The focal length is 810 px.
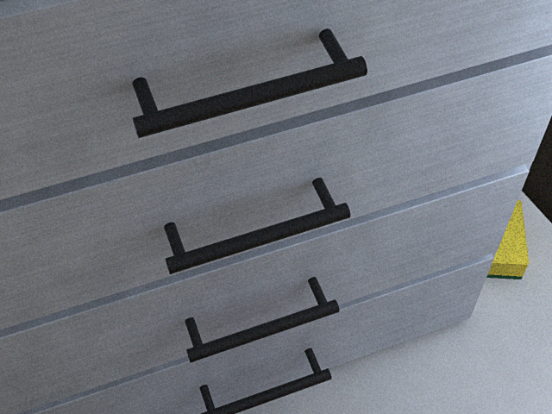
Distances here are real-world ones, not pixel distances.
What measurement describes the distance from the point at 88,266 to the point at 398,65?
244 millimetres

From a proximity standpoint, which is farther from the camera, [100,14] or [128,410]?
[128,410]

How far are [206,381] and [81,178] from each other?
0.330 meters

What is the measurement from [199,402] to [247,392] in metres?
0.052

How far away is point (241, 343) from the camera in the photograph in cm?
64.1

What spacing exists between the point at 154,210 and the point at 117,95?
4.32 inches

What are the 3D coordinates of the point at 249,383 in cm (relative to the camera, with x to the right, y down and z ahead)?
(-2.6, 17.4, 80.0)

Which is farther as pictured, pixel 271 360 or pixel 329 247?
pixel 271 360

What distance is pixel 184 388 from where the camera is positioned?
755mm

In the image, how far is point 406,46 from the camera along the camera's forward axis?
48.5 centimetres

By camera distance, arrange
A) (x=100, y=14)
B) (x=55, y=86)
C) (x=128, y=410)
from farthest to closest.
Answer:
1. (x=128, y=410)
2. (x=55, y=86)
3. (x=100, y=14)

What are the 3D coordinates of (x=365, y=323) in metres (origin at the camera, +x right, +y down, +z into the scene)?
(0.087, 0.114, 0.787)

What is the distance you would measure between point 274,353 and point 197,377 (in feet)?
0.247

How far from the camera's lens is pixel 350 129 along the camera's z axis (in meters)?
0.531

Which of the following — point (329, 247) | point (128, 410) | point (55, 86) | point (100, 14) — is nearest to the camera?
point (100, 14)

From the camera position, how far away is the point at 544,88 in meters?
0.574

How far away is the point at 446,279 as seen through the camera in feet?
2.532

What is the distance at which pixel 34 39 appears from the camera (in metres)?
0.386

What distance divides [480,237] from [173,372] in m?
0.300

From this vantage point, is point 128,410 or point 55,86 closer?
point 55,86

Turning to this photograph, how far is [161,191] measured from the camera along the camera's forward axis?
1.680 ft

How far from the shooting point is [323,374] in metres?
0.767

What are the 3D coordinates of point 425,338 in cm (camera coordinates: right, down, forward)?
(16.2, 14.2, 87.2)
